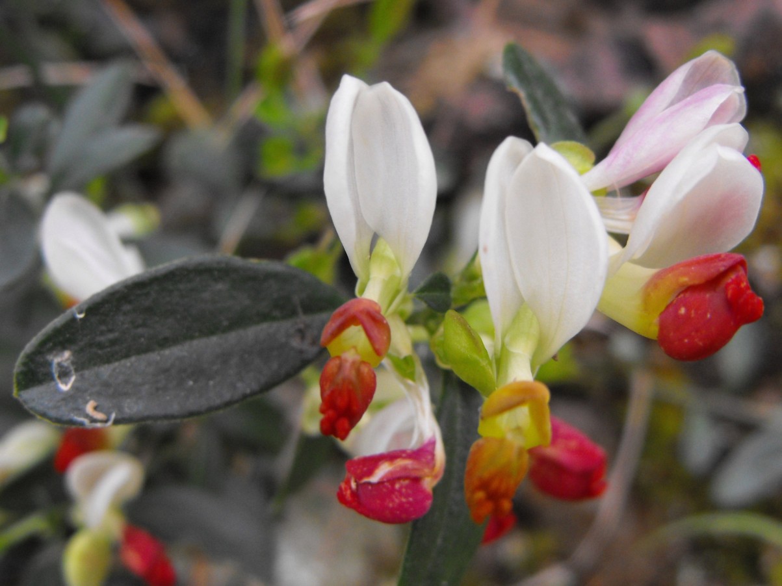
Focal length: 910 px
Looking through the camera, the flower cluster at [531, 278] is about 5 cm away.
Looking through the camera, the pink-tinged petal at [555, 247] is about 5 cm away.
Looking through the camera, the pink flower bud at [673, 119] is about 5 cm away.
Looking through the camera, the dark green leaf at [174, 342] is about 5 cm away.
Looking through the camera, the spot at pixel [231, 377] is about 5 cm away.
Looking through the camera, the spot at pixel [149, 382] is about 5 cm away.
